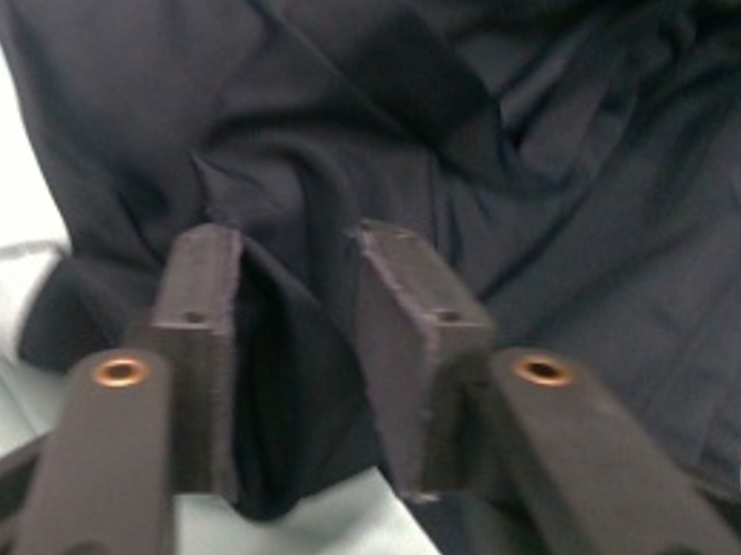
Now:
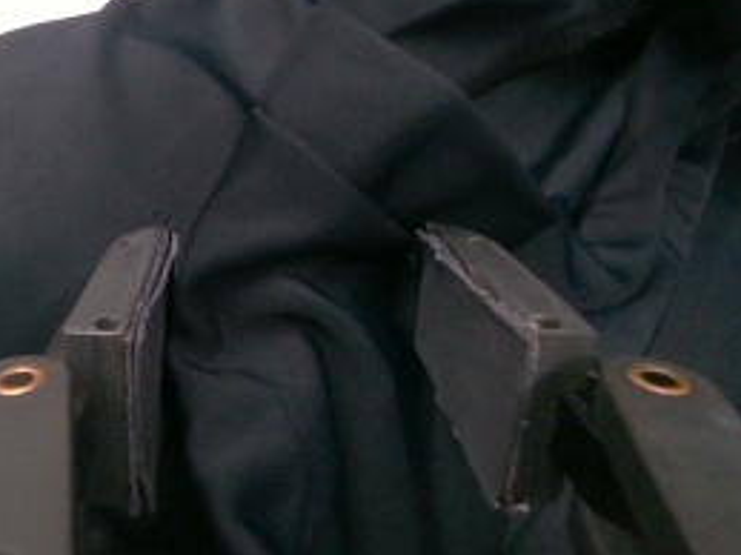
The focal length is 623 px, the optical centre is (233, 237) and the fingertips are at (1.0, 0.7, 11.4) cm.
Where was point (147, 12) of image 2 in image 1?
out of view
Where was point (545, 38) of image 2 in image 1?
[509, 7]
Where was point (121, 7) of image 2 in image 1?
out of view
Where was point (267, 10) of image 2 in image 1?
out of view
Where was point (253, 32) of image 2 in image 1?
out of view
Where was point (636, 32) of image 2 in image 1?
[575, 9]
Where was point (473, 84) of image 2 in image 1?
[451, 29]
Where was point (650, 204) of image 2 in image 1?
[573, 136]
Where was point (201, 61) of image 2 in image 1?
out of view
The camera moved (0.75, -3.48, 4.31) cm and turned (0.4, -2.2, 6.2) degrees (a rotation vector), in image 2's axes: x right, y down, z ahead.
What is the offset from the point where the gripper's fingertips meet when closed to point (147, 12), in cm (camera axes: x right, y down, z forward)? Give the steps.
Match in image 1: out of view, so can't triangulate
Depth ≈ 16.7 cm
Right of the camera = (x - centre x) * depth / focal length = (147 - 233) * 16.7 / 623 = -2.3 cm
Down from the camera = (y - centre y) * depth / focal length = (12 - 237) * 16.7 / 623 = -6.0 cm
From the fingertips = (right, down, depth) - fingertips = (-2.3, -6.0, 16.7) - (1.0, 0.7, 11.4) = (-3.3, -6.7, 5.3) cm
Between the fingers? no
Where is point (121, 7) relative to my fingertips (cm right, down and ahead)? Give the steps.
Match in image 1: out of view, so can't triangulate
Depth ≈ 16.7 cm
Right of the camera = (x - centre x) * depth / focal length = (121 - 233) * 16.7 / 623 = -3.0 cm
Down from the camera = (y - centre y) * depth / focal length = (7 - 237) * 16.7 / 623 = -6.2 cm
From the fingertips = (right, down, depth) - fingertips = (-3.0, -6.2, 16.7) - (1.0, 0.7, 11.4) = (-4.0, -6.9, 5.3) cm
Between the fingers? no
